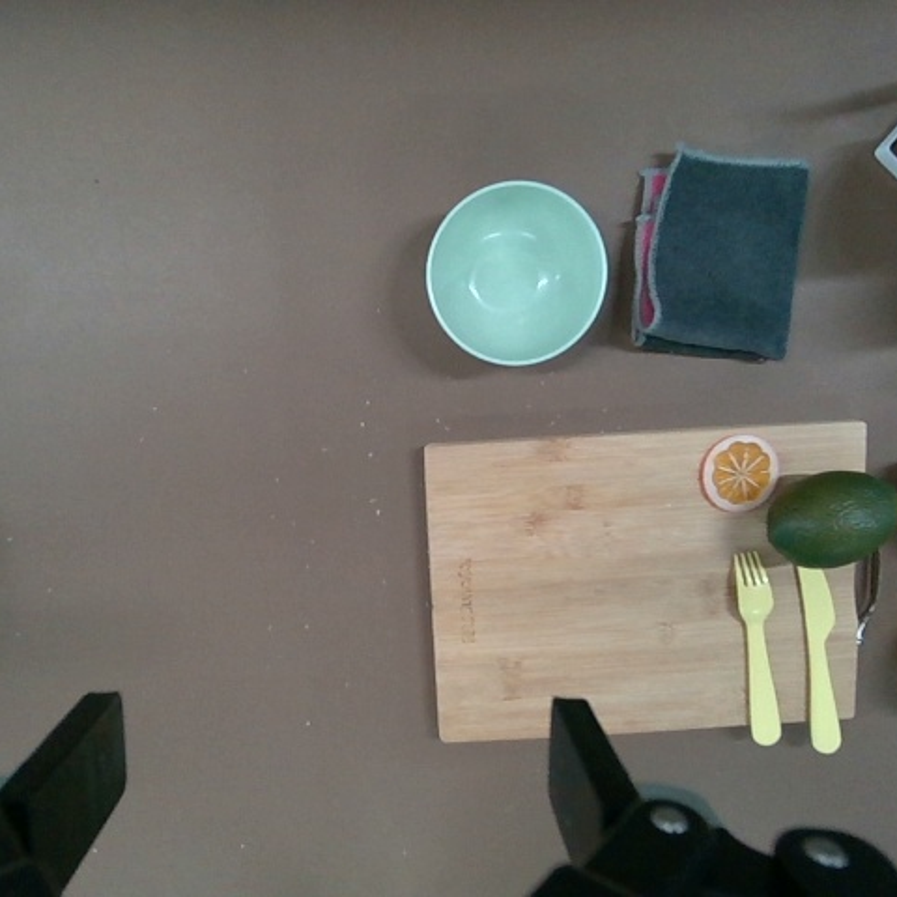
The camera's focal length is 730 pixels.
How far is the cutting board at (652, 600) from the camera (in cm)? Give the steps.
Real span ≈ 23.5 cm
Opposite edges: (644, 435), (659, 730)
Span in the image = √((659 − 644)² + (730 − 435)²) = 295 px
Distance from the camera = focal length × real span ÷ span in the image = 730 × 23.5 ÷ 295 = 58.2 cm
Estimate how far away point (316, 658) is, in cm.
57.0
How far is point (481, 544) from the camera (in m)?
0.543
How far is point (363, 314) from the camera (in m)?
0.531
